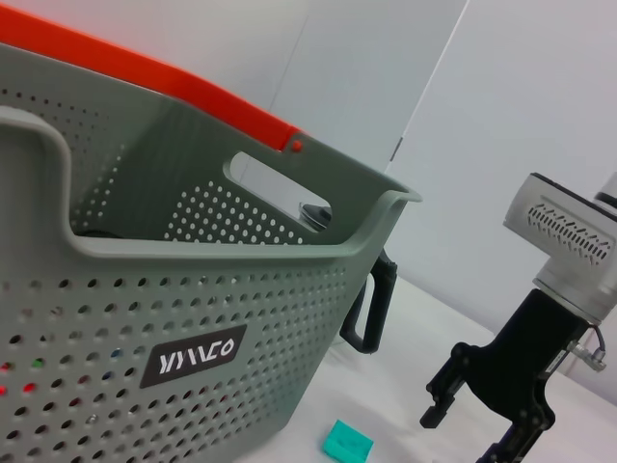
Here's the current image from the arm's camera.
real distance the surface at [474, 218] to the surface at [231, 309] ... 28.5 in
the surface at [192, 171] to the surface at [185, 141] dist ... 1.0 in
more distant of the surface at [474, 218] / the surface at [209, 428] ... the surface at [474, 218]
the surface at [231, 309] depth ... 10.4 in
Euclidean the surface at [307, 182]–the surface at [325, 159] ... 0.9 in
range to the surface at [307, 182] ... 17.6 in
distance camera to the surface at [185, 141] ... 19.5 in
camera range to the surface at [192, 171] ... 19.6 in
